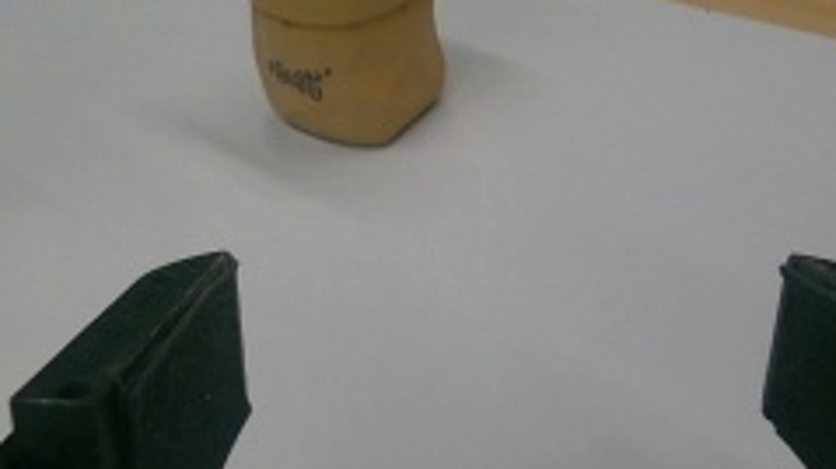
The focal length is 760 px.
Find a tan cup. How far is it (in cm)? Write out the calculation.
Position in the image: (348, 47)
Endpoints: (252, 35), (430, 21)
Size in the image = sqrt((430 - 252)^2 + (35 - 21)^2) = 179 px
Real size ≈ 7.4 cm
Distance = focal length * real size / size in the image = 760 * 7.4 / 179 = 31.4 cm
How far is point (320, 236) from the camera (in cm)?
29.5
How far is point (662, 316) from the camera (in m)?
0.25
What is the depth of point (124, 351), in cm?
7.4
